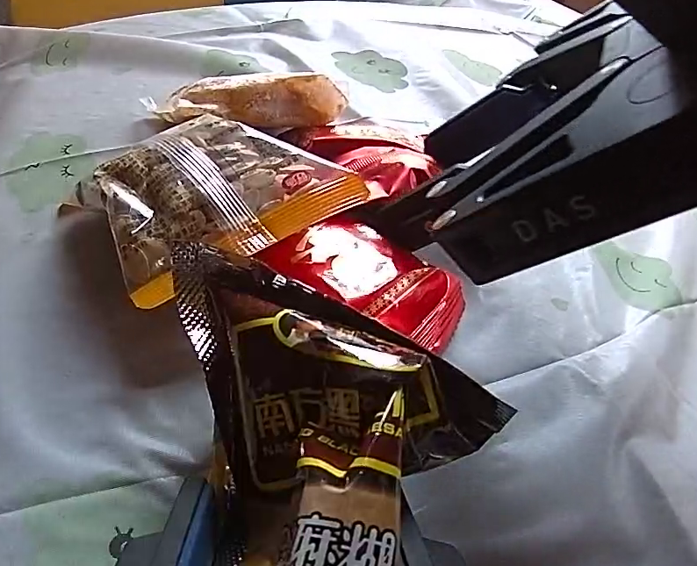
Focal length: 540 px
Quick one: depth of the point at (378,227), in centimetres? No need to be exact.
18 centimetres.
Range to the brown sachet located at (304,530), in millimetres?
81 millimetres.
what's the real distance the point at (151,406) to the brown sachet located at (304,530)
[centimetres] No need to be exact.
7 centimetres.
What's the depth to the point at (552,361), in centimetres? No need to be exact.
17 centimetres.
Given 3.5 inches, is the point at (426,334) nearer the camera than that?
No.
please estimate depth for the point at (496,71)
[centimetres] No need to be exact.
39 centimetres.
